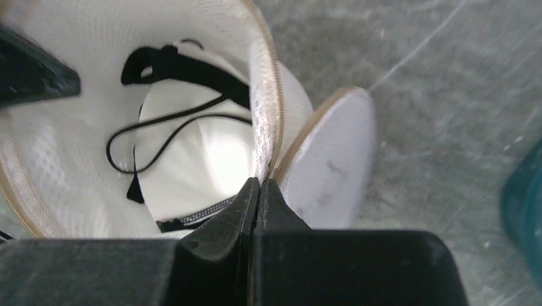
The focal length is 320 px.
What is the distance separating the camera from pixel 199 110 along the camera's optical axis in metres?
0.251

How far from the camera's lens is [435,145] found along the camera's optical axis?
304 millimetres

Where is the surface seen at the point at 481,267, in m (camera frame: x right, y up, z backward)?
(0.197, -0.108, -0.299)

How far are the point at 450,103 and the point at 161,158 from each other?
0.880 feet

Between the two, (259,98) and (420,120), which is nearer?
(259,98)

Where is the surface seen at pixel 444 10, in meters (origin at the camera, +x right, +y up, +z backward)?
(0.170, 0.141, -0.308)

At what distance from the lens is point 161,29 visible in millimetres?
195

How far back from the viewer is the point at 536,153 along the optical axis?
300mm

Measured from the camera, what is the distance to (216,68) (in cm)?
23.1

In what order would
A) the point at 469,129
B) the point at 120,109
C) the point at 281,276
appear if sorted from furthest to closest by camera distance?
the point at 469,129 → the point at 120,109 → the point at 281,276

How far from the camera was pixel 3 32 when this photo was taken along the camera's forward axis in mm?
146

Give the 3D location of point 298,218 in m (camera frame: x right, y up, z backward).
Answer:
(0.008, -0.019, -0.095)

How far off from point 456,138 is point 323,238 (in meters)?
0.321

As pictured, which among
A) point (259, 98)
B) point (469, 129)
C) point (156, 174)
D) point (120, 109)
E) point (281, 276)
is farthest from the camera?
point (469, 129)

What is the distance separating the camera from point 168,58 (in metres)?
0.221

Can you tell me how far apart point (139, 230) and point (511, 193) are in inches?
12.91

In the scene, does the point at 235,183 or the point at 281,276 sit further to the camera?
the point at 235,183

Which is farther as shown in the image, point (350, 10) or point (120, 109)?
point (350, 10)

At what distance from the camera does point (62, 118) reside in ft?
0.631

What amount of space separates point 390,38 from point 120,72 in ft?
0.802

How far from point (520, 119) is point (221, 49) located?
0.948 ft

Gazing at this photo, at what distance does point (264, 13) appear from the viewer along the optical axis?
0.316 meters

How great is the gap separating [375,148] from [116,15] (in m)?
0.237
